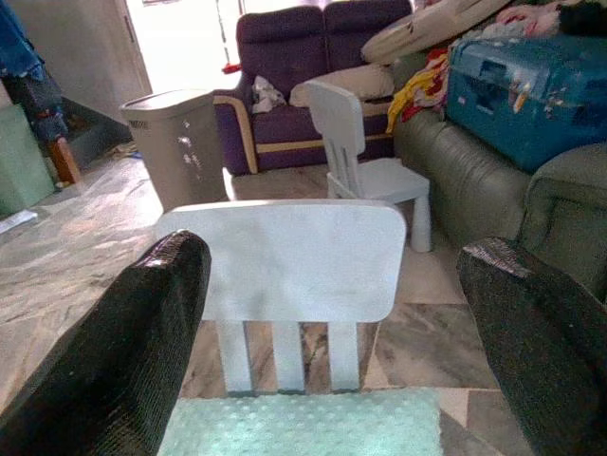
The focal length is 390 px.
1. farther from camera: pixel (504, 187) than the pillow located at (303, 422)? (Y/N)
Y.
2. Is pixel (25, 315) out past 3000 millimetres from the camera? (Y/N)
N.
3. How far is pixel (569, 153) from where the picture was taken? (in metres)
0.784 metres.
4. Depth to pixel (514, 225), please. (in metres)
0.899 metres.
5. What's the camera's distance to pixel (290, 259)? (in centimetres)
54.5 centimetres.
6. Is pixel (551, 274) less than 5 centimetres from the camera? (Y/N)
N.
